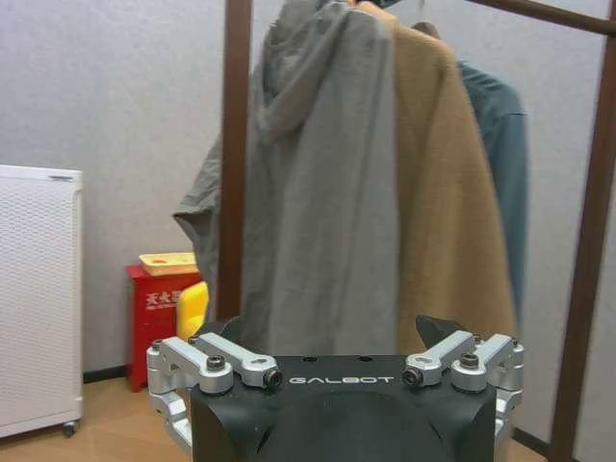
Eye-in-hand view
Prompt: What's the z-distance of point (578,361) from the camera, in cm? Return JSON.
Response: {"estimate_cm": 63.9}

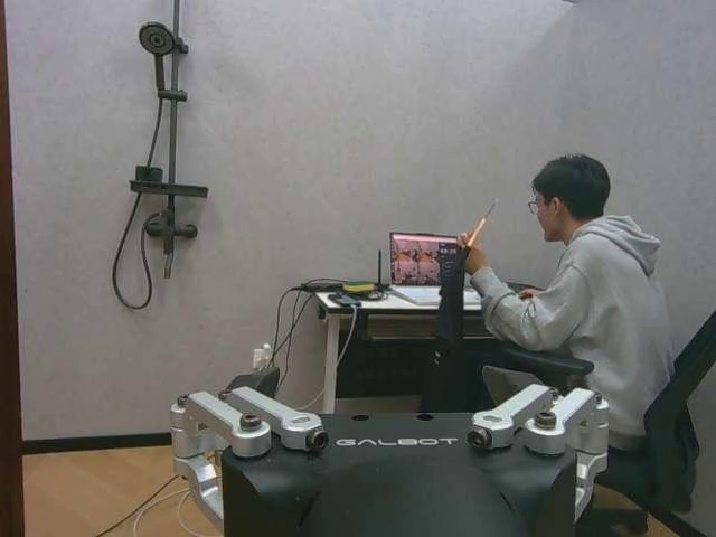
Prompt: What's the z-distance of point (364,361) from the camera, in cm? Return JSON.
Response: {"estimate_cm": 187.3}

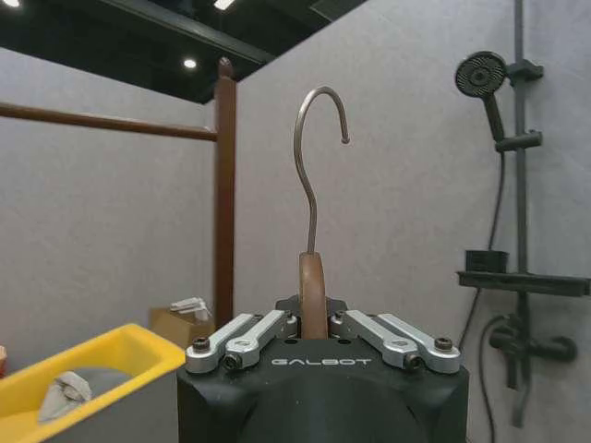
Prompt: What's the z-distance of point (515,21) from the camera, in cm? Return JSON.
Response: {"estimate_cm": 96.2}

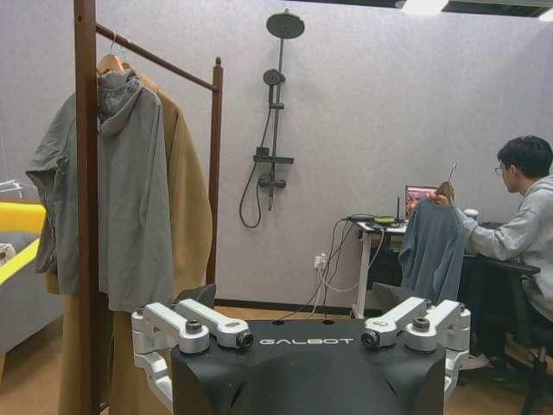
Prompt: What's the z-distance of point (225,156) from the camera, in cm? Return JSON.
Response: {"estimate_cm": 237.2}

